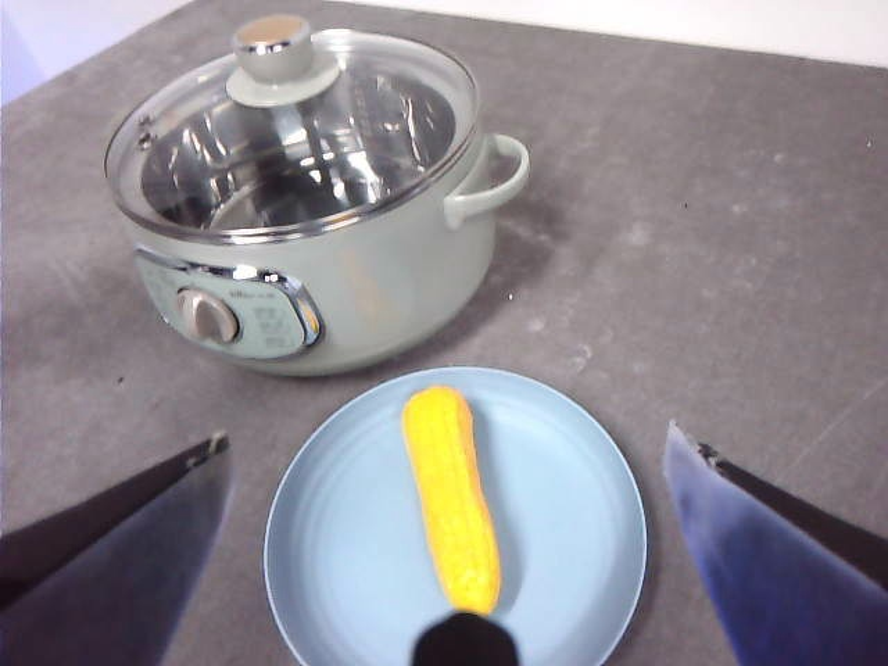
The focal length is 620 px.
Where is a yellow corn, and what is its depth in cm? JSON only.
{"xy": [461, 534], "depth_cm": 31.3}
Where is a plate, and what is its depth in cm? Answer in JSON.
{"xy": [353, 588], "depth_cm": 6.4}
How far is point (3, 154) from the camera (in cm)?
68.7
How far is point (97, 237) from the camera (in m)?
0.566
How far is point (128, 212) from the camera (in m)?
0.358
